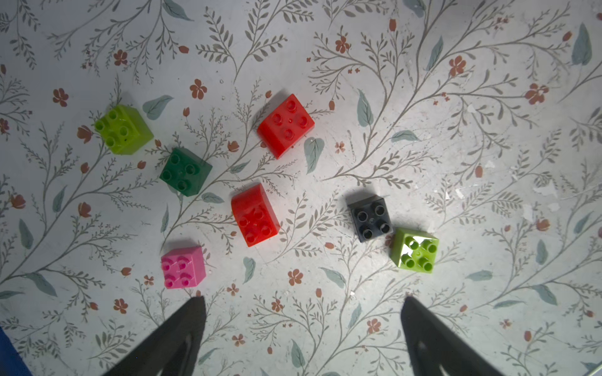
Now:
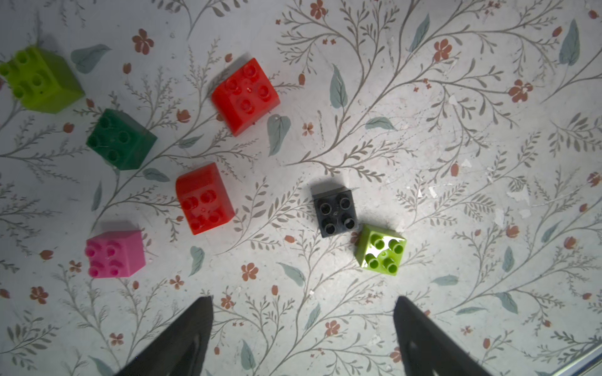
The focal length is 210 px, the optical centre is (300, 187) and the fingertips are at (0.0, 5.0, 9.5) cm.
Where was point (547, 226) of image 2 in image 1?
[578, 217]
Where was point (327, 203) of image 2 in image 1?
[363, 211]
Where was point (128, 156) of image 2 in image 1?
[193, 184]
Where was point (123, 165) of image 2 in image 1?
[189, 193]
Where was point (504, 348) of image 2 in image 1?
[546, 340]
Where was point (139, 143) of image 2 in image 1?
[200, 173]
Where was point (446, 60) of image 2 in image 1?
[462, 74]
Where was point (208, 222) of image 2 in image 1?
[260, 235]
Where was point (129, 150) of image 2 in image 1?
[193, 180]
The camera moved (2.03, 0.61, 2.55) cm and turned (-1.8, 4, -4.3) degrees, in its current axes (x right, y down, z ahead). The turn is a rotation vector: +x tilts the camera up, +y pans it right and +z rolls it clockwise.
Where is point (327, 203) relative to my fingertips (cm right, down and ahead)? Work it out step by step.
In image 1: (363, 211)
Lens distortion: small
With the camera's turn undone = (363, 211) rotated by (1.8, -4, 4.3) degrees = (345, 208)
Disparity in x = 345 - 327 = 18 px
Pixels from centre = 345 - 300 = 45 px
Depth = (focal length * move right - pixels from centre * move ahead) / disparity = (210 * 2.03 - 45 * 2.55) / 18 = (426.3 - 114.75) / 18 = 311.55 / 18 = 17.3 cm
Right of the camera = (x - centre x) * depth / focal length = (327 - 300) * 17.3 / 210 = 2.2 cm
Down from the camera = (y - centre y) * depth / focal length = (203 - 187) * 17.3 / 210 = 1.3 cm
From the fingertips = (right, down, depth) - fingertips = (2.2, 1.3, 17.3) - (0.0, 5.0, 9.5) = (2.2, -3.7, 7.8) cm
Between the fingers? no
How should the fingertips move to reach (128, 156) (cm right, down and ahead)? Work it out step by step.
In image 1: (193, 184)
Lens distortion: small
With the camera's turn undone = (193, 184) rotated by (1.8, -4, 4.3) degrees = (174, 168)
Disparity in x = 174 - 128 = 46 px
Pixels from centre = 174 - 300 = -126 px
Depth = (focal length * move right - pixels from centre * move ahead) / disparity = (210 * 2.03 - (-126) * 2.55) / 46 = (426.3 - (-321.3)) / 46 = 747.6 / 46 = 16.3 cm
Right of the camera = (x - centre x) * depth / focal length = (128 - 300) * 16.3 / 210 = -13.4 cm
Down from the camera = (y - centre y) * depth / focal length = (156 - 187) * 16.3 / 210 = -2.4 cm
From the fingertips = (right, down, depth) - fingertips = (-13.4, -2.4, 16.3) - (0.0, 5.0, 9.5) = (-13.4, -7.4, 6.8) cm
Between the fingers? no
